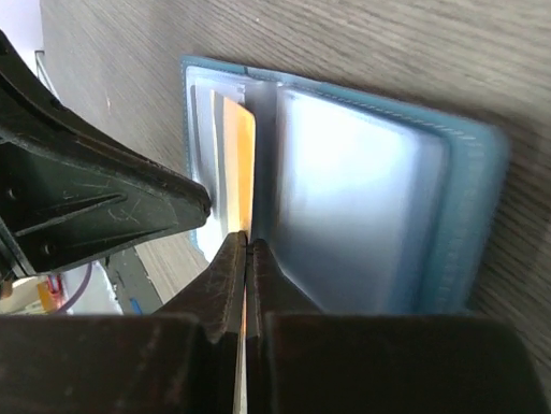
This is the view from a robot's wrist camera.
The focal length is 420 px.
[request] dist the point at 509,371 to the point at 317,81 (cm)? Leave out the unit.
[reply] 11.2
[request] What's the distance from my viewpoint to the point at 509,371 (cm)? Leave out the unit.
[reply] 3.3
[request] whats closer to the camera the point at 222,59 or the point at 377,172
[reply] point at 377,172
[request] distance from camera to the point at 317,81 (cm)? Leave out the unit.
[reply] 13.2
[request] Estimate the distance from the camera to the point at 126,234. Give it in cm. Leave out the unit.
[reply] 18.9
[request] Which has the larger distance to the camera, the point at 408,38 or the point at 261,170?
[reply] point at 261,170
